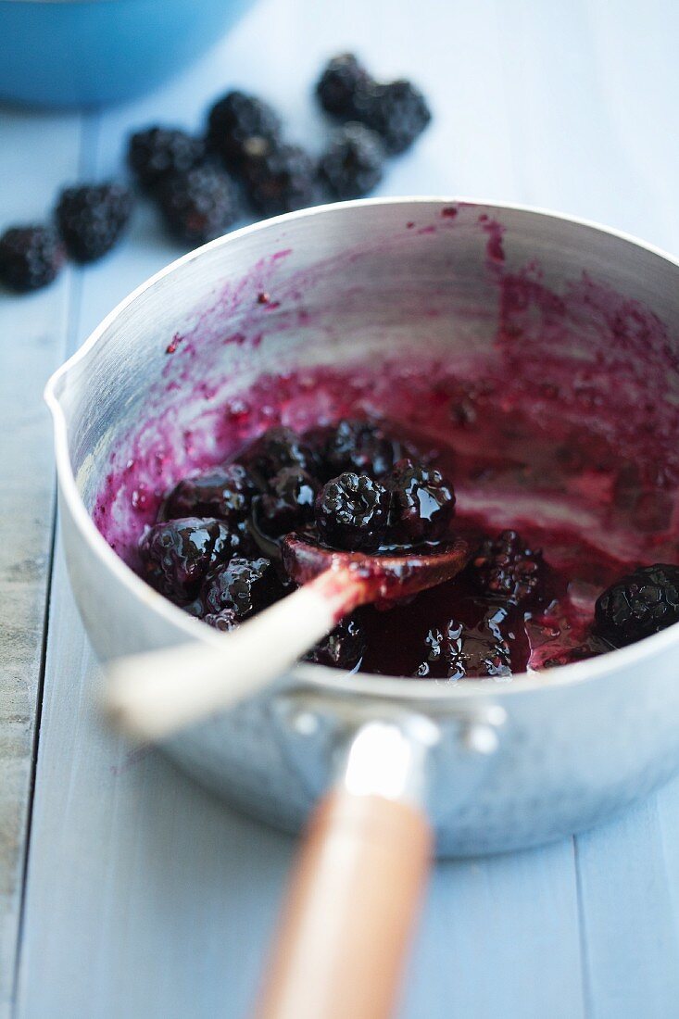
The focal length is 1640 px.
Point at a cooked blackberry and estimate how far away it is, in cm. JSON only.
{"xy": [468, 649], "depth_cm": 40.0}
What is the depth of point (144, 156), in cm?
53.2
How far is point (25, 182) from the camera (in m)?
0.543
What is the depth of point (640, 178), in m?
0.549
